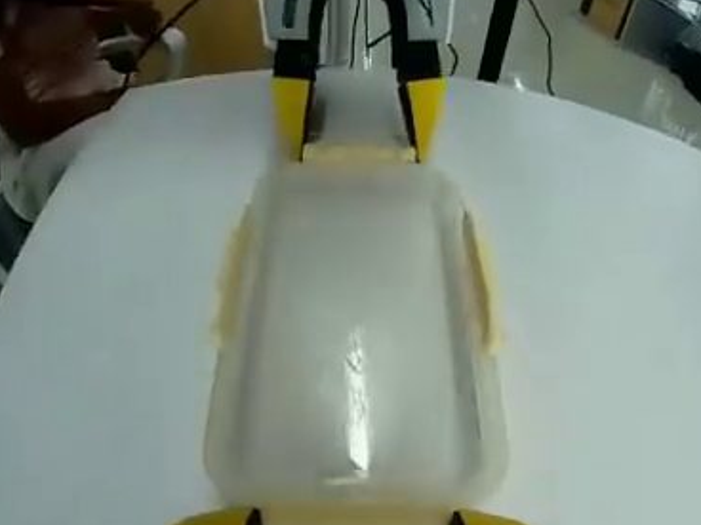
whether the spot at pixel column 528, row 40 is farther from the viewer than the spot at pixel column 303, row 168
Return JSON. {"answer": true}
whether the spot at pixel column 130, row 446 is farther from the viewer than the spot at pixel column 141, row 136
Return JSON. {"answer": false}
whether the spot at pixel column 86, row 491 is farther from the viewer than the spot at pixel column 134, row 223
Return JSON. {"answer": false}
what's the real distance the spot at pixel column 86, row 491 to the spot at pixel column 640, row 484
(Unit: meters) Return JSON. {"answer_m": 0.273}
